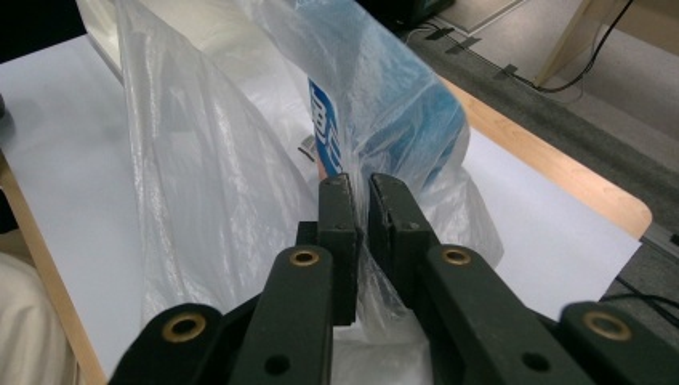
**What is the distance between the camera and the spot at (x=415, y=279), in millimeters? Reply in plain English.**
In this image, the depth of the spot at (x=415, y=279) is roughly 78 mm.

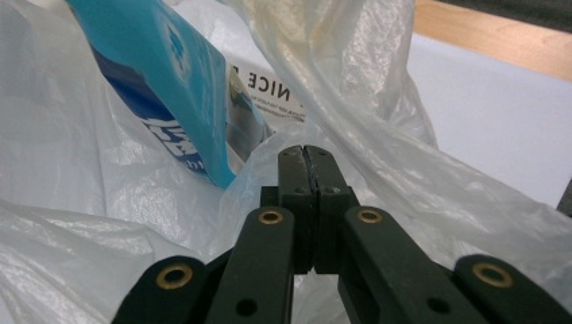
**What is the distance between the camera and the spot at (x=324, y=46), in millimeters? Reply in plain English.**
In this image, the depth of the spot at (x=324, y=46) is roughly 166 mm.

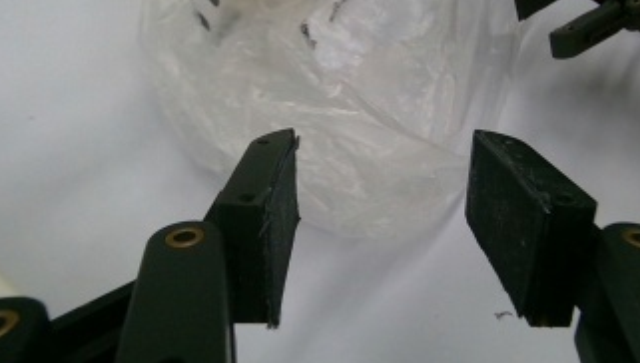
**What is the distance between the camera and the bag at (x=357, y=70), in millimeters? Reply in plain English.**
In this image, the depth of the bag at (x=357, y=70) is roughly 297 mm.

